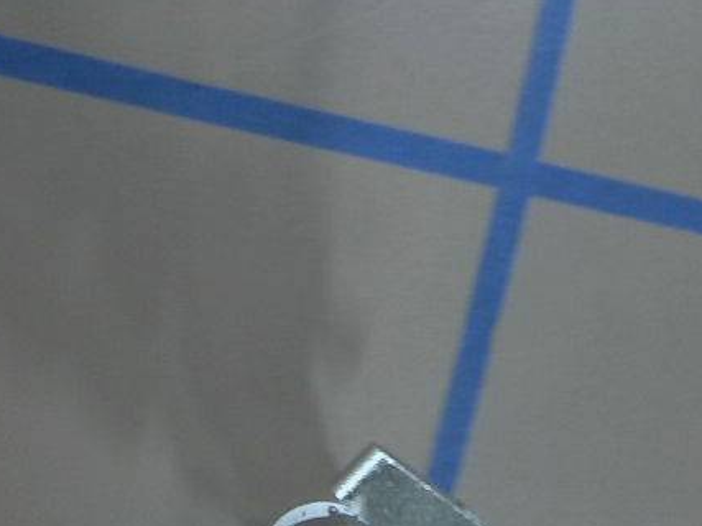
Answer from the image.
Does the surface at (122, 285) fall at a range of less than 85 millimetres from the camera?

no

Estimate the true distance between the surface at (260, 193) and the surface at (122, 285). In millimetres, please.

46 millimetres

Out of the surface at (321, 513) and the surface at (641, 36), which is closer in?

the surface at (321, 513)

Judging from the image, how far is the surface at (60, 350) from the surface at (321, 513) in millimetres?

84 millimetres

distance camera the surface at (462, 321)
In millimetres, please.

226 millimetres

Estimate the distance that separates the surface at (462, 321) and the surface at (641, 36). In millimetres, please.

97 millimetres

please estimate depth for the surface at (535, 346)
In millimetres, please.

230 millimetres

